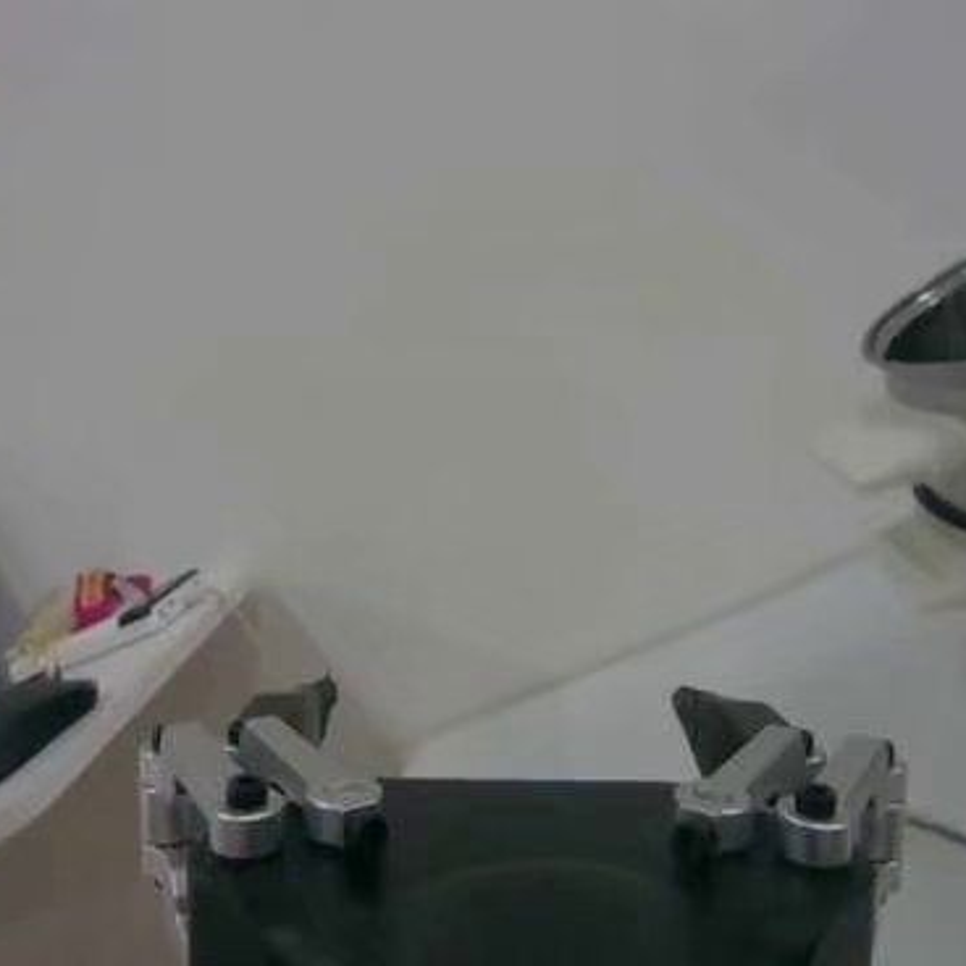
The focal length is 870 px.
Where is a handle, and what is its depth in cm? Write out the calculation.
Location: (893, 447)
Opposite edges: (826, 465), (961, 420)
Size in pixels = √((961 - 826)² + (465 - 420)²) = 142 px
True size ≈ 5.6 cm
Depth = focal length × true size / size in pixels = 870 × 5.6 / 142 = 34.3 cm
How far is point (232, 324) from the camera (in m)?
0.70
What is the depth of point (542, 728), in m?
0.68
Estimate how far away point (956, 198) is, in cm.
61.3
